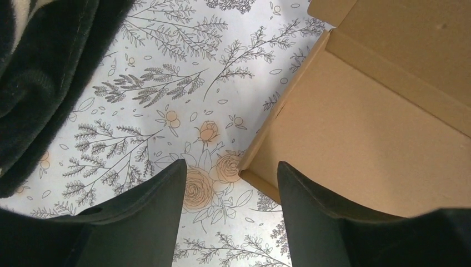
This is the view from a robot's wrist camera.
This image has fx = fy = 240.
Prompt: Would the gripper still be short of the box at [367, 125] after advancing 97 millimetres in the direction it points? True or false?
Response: false

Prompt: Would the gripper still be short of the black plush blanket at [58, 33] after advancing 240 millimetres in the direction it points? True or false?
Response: false

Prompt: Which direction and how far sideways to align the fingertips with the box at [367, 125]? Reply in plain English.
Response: Taken left-right from the claw, the box at [367, 125] is located 118 millimetres to the right.

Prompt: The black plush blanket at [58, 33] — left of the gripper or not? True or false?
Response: true

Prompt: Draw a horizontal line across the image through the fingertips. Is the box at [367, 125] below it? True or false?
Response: False.

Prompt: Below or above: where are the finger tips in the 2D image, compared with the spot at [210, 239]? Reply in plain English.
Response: The finger tips appear above the spot at [210, 239] in the 2D image.

